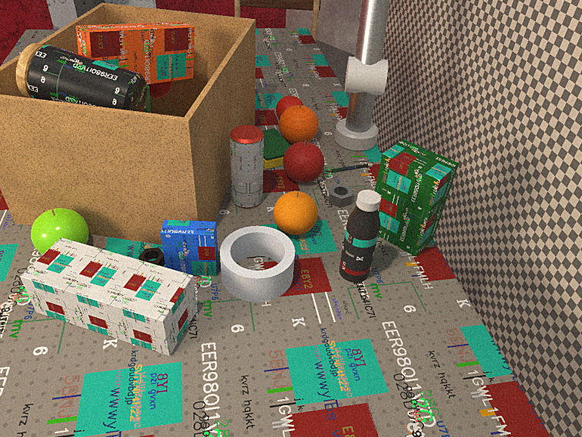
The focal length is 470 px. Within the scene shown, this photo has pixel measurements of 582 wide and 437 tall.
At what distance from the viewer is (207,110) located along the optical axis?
2.125 feet

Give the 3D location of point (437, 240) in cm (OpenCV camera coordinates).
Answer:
(39.2, 5.8, 125.8)

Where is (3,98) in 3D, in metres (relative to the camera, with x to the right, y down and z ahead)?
(-0.363, -0.151, 0.593)

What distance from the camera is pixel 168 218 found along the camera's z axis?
684 mm

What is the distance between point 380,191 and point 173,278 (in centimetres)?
33.3

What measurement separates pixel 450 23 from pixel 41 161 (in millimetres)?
941

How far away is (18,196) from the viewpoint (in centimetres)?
70.0

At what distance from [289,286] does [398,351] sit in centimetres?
17.2

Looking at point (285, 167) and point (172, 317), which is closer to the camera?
point (172, 317)

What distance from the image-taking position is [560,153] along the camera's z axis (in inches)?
31.47

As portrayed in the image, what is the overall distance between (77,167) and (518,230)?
31.36 inches

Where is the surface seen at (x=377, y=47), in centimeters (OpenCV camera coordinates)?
(15.8, -31.3, 85.8)

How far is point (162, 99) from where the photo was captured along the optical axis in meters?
1.005

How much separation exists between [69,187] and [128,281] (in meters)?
0.199

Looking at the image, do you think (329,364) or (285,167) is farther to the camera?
(285,167)

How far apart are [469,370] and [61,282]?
20.06 inches

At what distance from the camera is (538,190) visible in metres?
0.859

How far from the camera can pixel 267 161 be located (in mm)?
878

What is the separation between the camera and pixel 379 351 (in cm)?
59.6

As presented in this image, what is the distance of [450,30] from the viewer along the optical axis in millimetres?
1116
